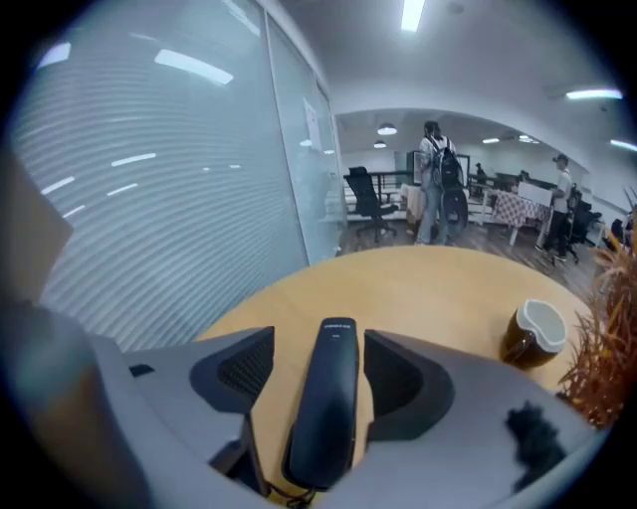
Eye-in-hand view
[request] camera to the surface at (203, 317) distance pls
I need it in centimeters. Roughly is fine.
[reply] ~37 cm
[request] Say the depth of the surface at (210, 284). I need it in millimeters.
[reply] ~408 mm
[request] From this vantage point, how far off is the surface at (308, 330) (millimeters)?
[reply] ~248 mm
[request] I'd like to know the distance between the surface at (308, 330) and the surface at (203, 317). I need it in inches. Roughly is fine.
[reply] ~14 in
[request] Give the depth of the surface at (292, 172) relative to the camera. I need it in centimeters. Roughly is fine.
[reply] ~88 cm
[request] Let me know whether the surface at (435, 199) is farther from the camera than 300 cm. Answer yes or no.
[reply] no
